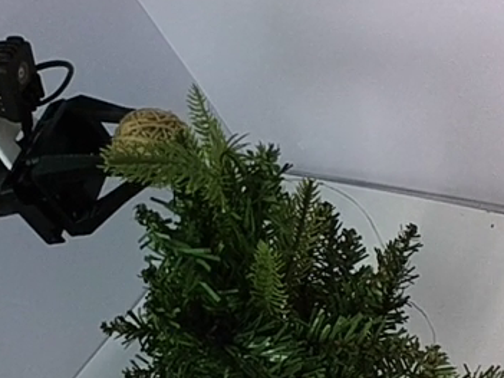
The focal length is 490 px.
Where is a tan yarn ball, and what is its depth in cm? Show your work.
Position in the image: (144, 127)
Opposite edges: (115, 134), (178, 119)
Size in the image = sqrt((178 - 115)**2 + (134 - 119)**2) = 65 px
Physical size ~ 4.3 cm
Distance = focal length * physical size / size in the image = 490 * 4.3 / 65 = 32.4 cm
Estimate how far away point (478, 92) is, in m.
0.461
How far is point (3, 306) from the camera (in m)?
0.706
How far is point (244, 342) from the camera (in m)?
0.238
